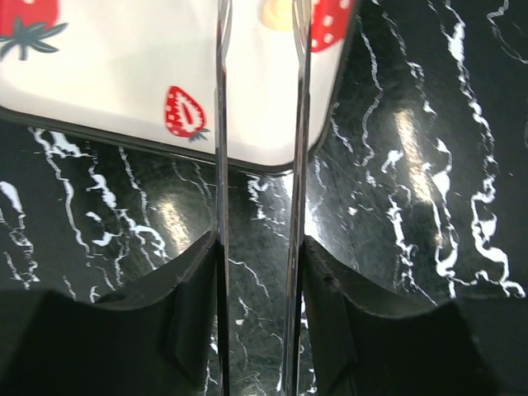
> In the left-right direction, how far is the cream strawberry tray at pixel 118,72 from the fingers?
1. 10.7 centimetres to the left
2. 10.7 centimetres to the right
1
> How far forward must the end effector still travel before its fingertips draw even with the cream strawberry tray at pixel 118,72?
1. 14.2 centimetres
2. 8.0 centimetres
1
